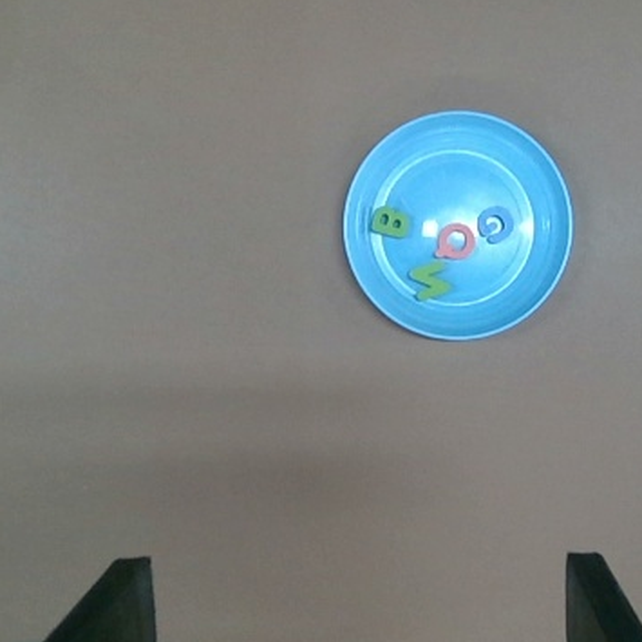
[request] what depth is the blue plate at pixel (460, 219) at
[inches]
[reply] Approximately 24.6 inches.
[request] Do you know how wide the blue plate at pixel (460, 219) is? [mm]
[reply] Approximately 198 millimeters.
